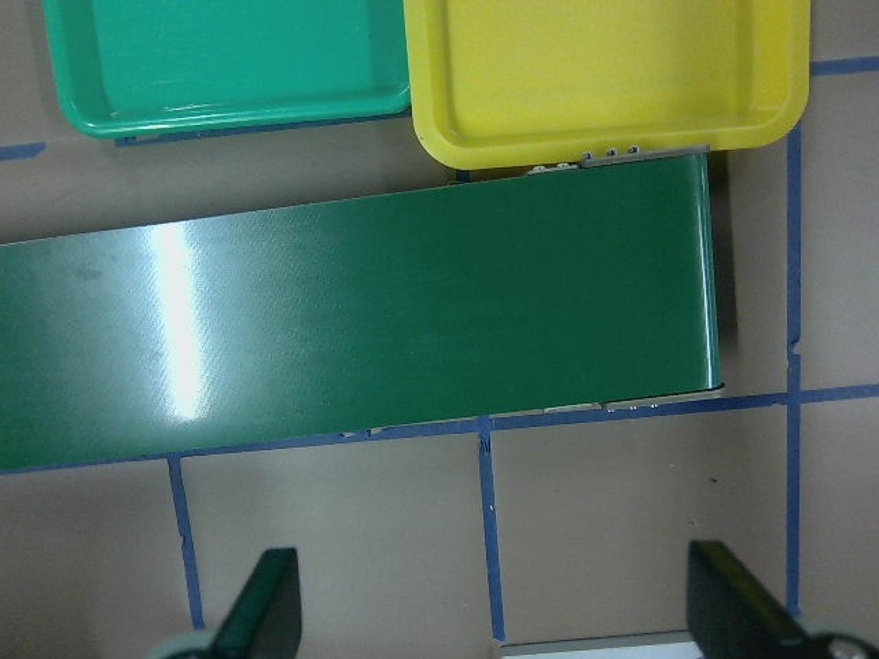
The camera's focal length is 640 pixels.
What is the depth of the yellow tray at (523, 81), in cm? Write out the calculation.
Physical span ≈ 26.4 cm
Edges: (411, 84), (806, 84)
Span in pixels = 806 - 411 = 395 px
Distance = focal length * physical span / span in pixels = 640 * 26.4 / 395 = 42.8 cm
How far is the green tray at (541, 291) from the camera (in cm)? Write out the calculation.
Physical span ≈ 14.8 cm
Edges: (339, 201), (365, 427)
Span in pixels = sqrt((365 - 339)^2 + (427 - 201)^2) = 227 px
Distance = focal length * physical span / span in pixels = 640 * 14.8 / 227 = 41.7 cm
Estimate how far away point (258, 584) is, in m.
0.128
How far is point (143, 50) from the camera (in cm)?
45.1
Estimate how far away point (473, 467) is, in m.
0.504
